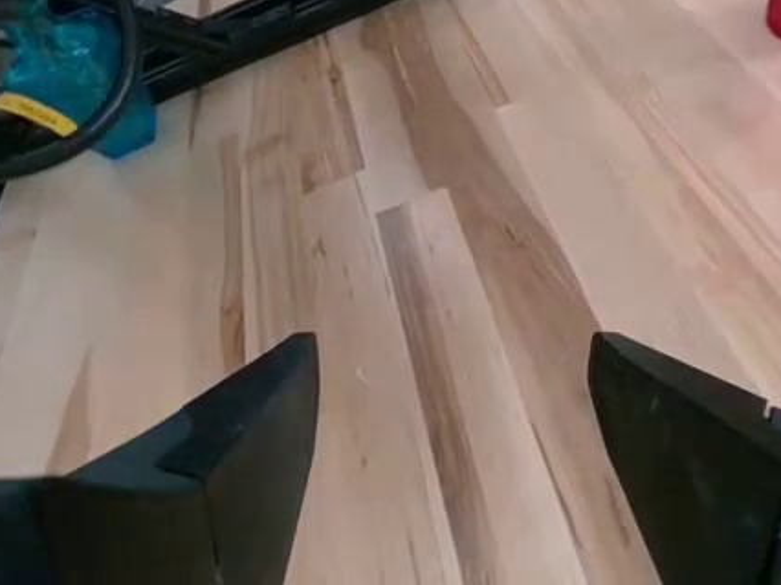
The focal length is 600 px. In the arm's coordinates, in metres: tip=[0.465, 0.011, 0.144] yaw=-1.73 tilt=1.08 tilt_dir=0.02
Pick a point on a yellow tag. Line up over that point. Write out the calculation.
Yellow tag: at (6, 105)
Going straight down, the gripper lands at: (568, 551)
Gap right in the image ≈ -0.328 m
Gap up in the image ≈ 0.290 m
Image right, in the arm's axes = (cos(yaw), sin(yaw)) = (cos(-1.73), sin(-1.73)) = (-0.159, -0.987)
Image up, in the arm's axes = (-sin(yaw), cos(yaw)) = (0.987, -0.159)
Move = gap right × image right + gap up × image up = -0.328 × (-0.159, -0.987) + 0.290 × (0.987, -0.159) = (0.338, 0.278) m
Target = tip + move = (0.465, 0.011) + (0.338, 0.278) = (0.803, 0.289) m
Length of the move = √(0.338² + 0.278²) = 0.438 m
Lined up already (within 0.02 m)? 0.438 ≥ 0.02, so no
